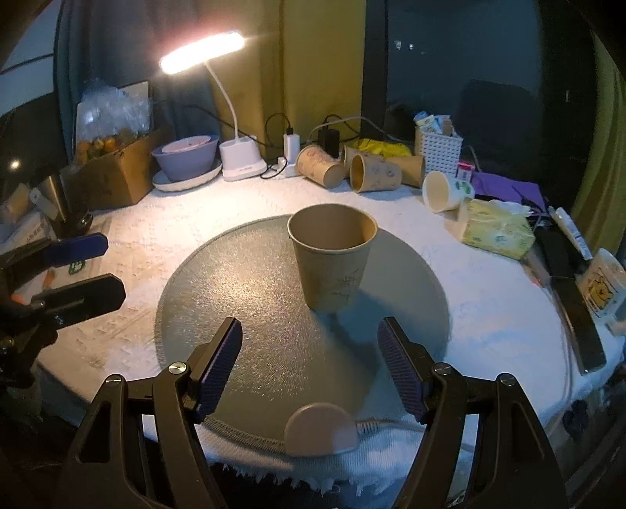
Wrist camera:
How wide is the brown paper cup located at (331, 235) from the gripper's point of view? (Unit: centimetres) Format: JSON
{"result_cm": 5.7}
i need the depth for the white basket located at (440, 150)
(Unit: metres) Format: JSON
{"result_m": 0.424}
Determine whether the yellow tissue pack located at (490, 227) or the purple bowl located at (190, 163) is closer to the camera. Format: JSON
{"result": "yellow tissue pack"}
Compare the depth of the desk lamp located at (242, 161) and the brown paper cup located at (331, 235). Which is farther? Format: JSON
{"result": "desk lamp"}
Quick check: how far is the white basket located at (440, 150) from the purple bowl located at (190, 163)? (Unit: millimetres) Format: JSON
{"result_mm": 532}
